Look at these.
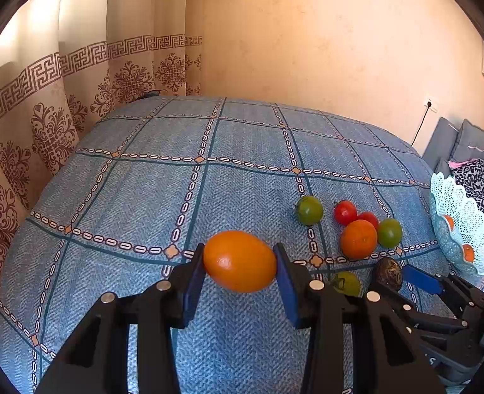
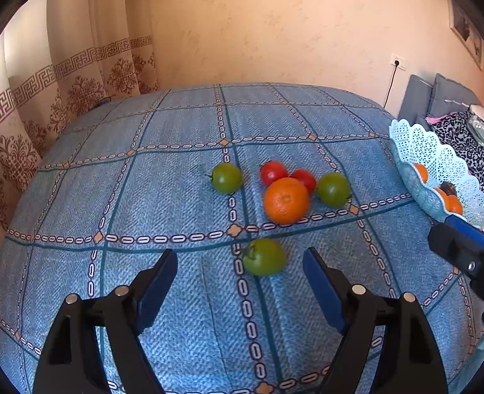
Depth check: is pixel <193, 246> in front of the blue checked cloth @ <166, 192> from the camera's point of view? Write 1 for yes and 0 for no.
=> 1
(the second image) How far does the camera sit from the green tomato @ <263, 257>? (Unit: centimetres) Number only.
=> 12.3
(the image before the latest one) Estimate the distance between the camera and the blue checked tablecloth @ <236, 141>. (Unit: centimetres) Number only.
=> 27.3
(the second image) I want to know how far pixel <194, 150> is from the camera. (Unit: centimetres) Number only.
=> 23.0
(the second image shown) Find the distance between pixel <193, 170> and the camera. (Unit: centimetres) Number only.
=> 20.7
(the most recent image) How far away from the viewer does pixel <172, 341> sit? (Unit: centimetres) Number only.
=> 9.8
